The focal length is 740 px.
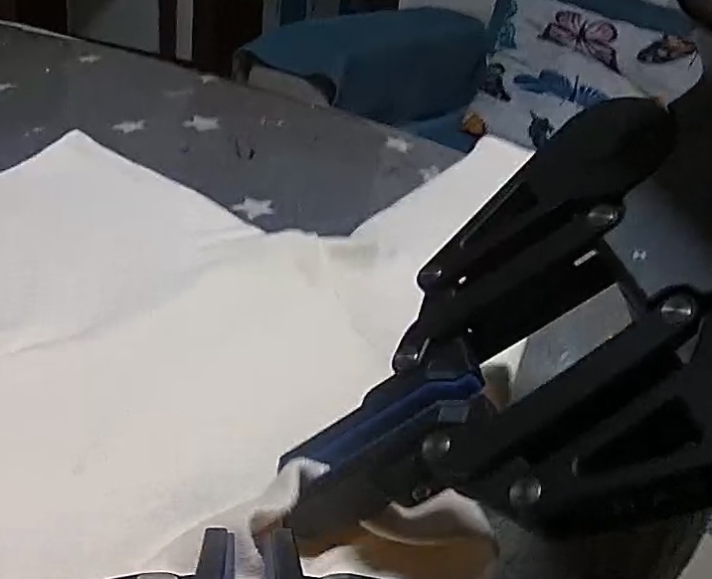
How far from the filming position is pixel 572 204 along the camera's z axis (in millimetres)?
192

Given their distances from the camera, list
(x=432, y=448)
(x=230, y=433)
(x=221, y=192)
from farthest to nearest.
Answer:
(x=221, y=192) > (x=230, y=433) > (x=432, y=448)

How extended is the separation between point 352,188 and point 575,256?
0.27 m

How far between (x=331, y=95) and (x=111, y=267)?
3.564 ft

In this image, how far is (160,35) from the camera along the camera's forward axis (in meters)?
2.70

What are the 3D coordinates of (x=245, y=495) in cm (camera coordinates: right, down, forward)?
(-3.2, 6.1, 21.1)

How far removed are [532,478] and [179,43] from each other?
2.81m

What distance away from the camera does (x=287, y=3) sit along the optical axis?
315.8 centimetres

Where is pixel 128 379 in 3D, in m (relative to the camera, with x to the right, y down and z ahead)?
(-0.080, 0.031, 0.252)

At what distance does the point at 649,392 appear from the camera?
0.14m

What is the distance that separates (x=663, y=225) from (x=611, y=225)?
0.048 feet

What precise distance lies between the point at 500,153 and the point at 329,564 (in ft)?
1.14

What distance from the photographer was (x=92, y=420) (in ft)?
0.76

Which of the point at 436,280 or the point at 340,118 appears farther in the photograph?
the point at 340,118

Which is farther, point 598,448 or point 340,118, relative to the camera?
point 340,118

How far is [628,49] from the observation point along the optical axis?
5.084ft

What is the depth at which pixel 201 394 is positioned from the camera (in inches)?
9.82

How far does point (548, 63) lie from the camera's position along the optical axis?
5.269ft

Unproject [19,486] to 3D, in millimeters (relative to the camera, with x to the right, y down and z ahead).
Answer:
(-100, 58, 201)

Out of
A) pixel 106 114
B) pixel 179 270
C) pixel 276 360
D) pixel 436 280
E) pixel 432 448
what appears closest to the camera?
pixel 432 448

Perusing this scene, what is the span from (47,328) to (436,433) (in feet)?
0.57

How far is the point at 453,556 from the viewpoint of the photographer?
0.18 metres

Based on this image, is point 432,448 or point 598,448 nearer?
point 598,448
